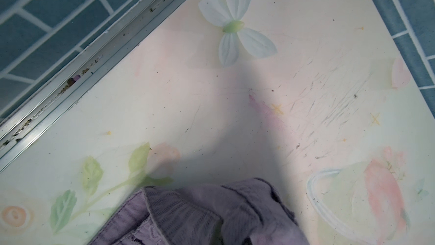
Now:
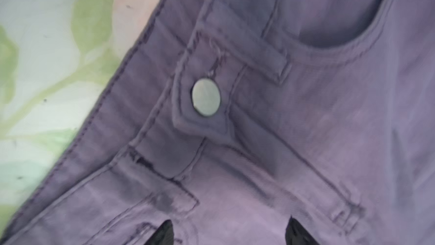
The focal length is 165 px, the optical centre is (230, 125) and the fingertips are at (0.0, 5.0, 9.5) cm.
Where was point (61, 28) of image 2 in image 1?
[124, 162]
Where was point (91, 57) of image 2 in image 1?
[135, 174]
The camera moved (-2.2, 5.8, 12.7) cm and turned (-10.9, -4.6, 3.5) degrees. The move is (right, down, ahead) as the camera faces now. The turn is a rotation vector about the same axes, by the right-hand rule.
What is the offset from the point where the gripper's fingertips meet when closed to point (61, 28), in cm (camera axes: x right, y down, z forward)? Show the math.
In image 1: (124, 162)
Lens distortion: small, but non-square pixels can throw off triangulation
Estimated depth ≈ 8.6 cm
Right of the camera ≈ -8.8 cm
Down from the camera ≈ -4.8 cm
From the fingertips = (right, down, depth) - fingertips = (-8.8, -4.8, 8.6) - (0.0, 5.0, 9.5) = (-8.8, -9.8, -0.9) cm
Between the fingers? no
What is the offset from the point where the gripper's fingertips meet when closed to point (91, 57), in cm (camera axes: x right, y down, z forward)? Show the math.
In image 1: (135, 174)
Lens distortion: small, but non-square pixels can throw off triangulation
Estimated depth ≈ 9.1 cm
Right of the camera ≈ -7.6 cm
Down from the camera ≈ -3.5 cm
From the fingertips = (right, down, depth) - fingertips = (-7.6, -3.5, 9.1) - (0.0, 5.0, 9.5) = (-7.6, -8.5, -0.4) cm
Between the fingers? no
